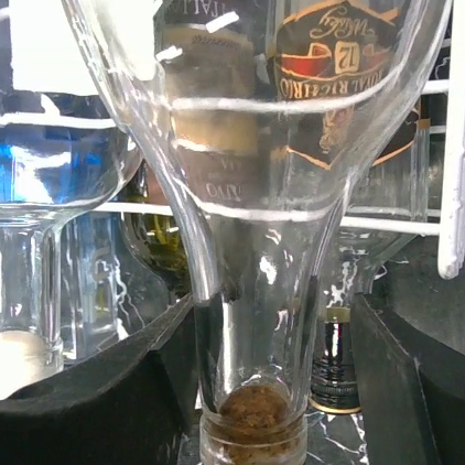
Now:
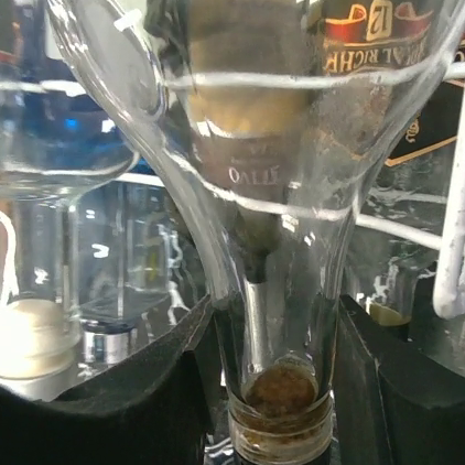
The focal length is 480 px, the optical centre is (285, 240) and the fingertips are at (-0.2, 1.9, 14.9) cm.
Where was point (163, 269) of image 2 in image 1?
[110, 306]
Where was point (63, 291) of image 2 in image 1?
[44, 322]
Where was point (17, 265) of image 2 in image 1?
out of view
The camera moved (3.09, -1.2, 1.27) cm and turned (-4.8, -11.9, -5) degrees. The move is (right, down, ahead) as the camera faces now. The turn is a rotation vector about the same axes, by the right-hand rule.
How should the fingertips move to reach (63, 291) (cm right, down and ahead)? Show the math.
In image 1: (44, 322)
Lens distortion: small
Without the rotation = (44, 322) rotated by (4.8, 11.9, 5) degrees = (156, 261)
Shift in x = 156 - 63 = 93 px
Pixels from centre = 156 - 285 = -129 px
Depth = (focal length * move right - pixels from centre * move ahead) / shift = (480 * 3.09 - (-129) * 1.27) / 93 = (1483.2 - (-163.83)) / 93 = 1647.03 / 93 = 17.7 cm
Right of the camera = (x - centre x) * depth / focal length = (63 - 285) * 17.7 / 480 = -8.2 cm
Down from the camera = (y - centre y) * depth / focal length = (291 - 240) * 17.7 / 480 = 1.9 cm
Offset = (right, down, depth) - fingertips = (-8.2, 1.9, 17.7) - (-0.2, 1.9, 14.9) = (-8.0, 0.0, 2.8) cm
Between the fingers? no
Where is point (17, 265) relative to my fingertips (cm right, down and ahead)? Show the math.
In image 1: out of view, so can't triangulate
Depth by eye ~ 16.1 cm
Right of the camera = (x - centre x) * depth / focal length = (17 - 285) * 16.1 / 480 = -9.0 cm
Down from the camera = (y - centre y) * depth / focal length = (265 - 240) * 16.1 / 480 = 0.8 cm
Offset = (right, down, depth) - fingertips = (-9.0, 0.8, 16.1) - (-0.2, 1.9, 14.9) = (-8.8, -1.1, 1.2) cm
Between the fingers? no
